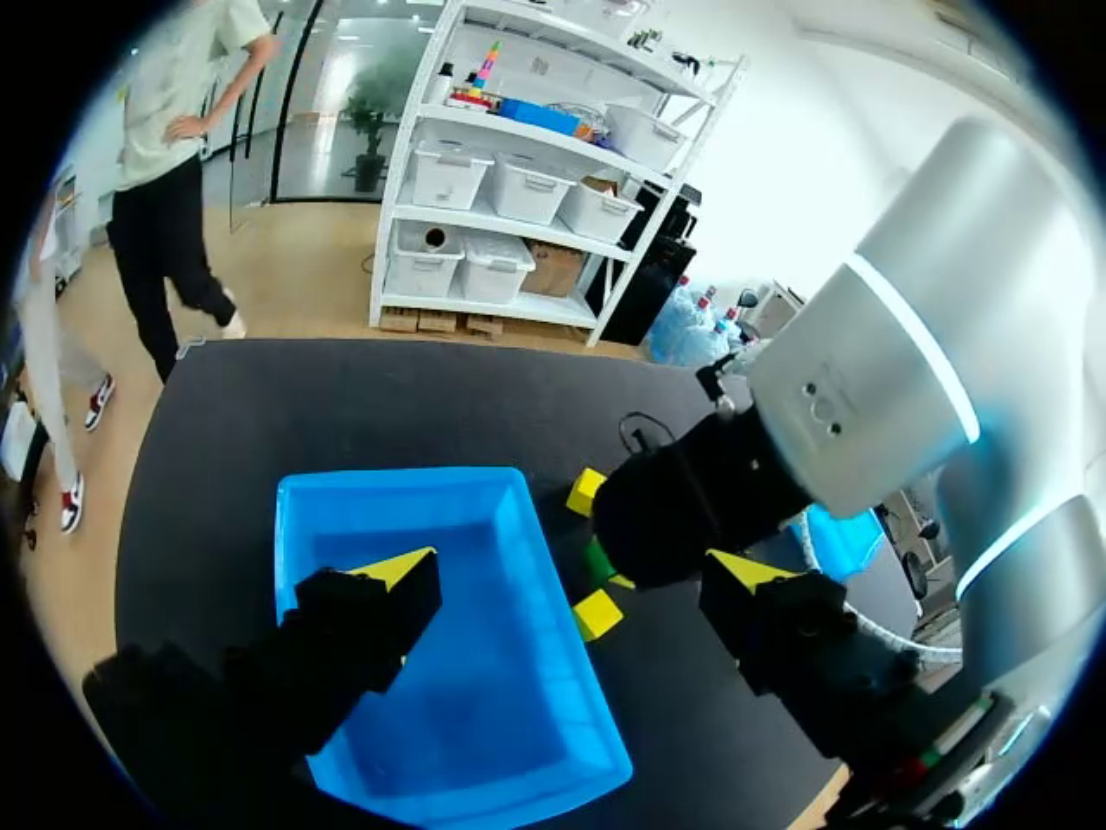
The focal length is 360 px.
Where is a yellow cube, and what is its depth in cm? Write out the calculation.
Pixel: (581, 497)
Opposite edges: (576, 513), (594, 470)
Apparent span = sqrt((594 - 576)**2 + (513 - 470)**2) = 47 px
Physical span ~ 4.3 cm
Depth = focal length * physical span / apparent span = 360 * 4.3 / 47 = 32.9 cm
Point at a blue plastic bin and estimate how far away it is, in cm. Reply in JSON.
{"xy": [512, 701], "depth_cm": 20.1}
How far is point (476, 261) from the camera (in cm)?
132.3
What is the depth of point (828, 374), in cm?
10.2
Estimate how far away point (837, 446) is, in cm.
10.5
